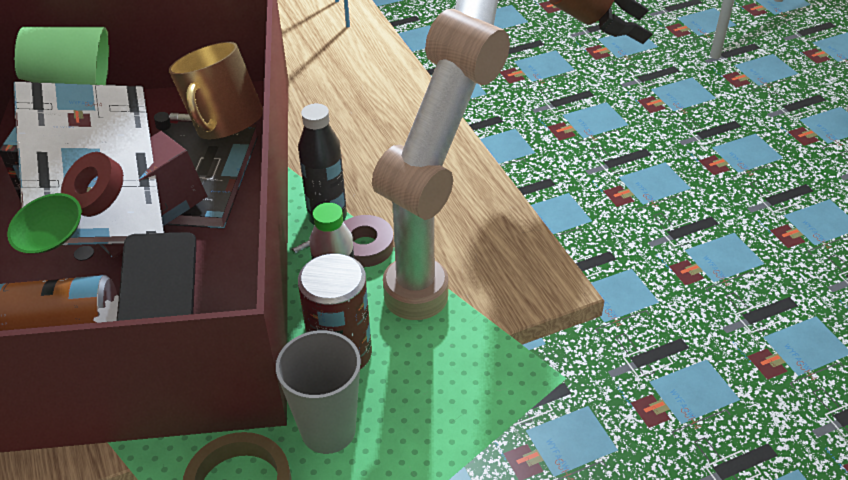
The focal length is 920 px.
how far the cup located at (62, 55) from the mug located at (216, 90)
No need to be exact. Close to 19 cm.
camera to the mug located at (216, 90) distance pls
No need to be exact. That's 114 cm.
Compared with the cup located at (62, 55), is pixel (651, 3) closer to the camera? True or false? False
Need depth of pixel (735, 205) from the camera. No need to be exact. Pixel (735, 205) sits about 207 cm away.
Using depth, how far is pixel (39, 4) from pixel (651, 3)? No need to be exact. About 192 cm apart.
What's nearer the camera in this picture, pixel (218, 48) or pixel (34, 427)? Closer: pixel (34, 427)
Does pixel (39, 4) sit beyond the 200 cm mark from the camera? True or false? False
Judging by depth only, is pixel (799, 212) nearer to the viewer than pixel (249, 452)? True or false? False
